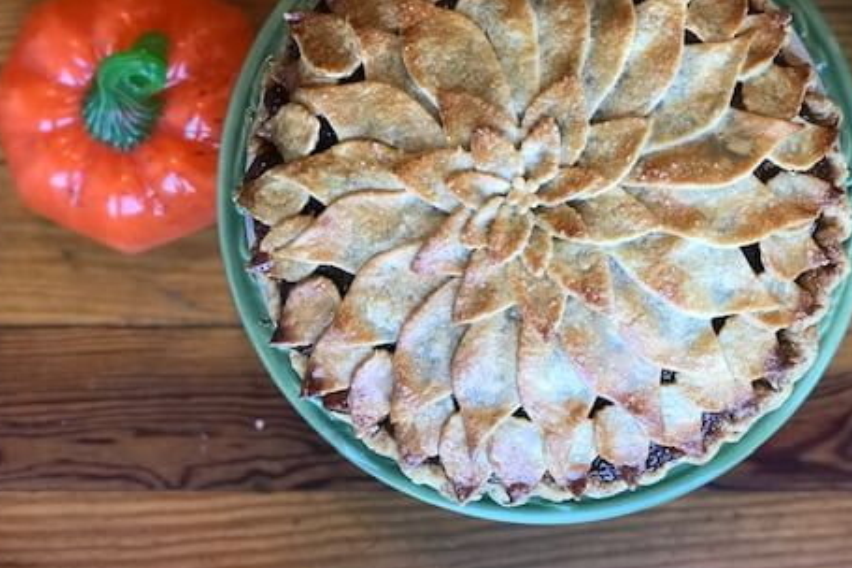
**Question:** will need to grip the leaf-shaped pastry located at x=738, y=208, how wide is it
Report lengths in cm.
**Answer:** Around 2.3 cm

**Question:** What's the distance between the leaf-shaped pastry located at x=738, y=208 and the ceramic pumpkin located at x=122, y=109? Report lengths in cm.
**Answer:** Around 28.7 cm

**Question:** Estimate depth: the leaf-shaped pastry located at x=738, y=208. Report lengths in cm.
**Answer:** Around 73.1 cm

**Question:** Of the two, the ceramic pumpkin located at x=122, y=109 and the baked pie located at x=546, y=195, which is closest to the camera?
**Answer:** The baked pie

**Question:** From end to end, how long is the leaf-shaped pastry located at x=738, y=208? Report lengths in cm.
**Answer:** Around 6.7 cm

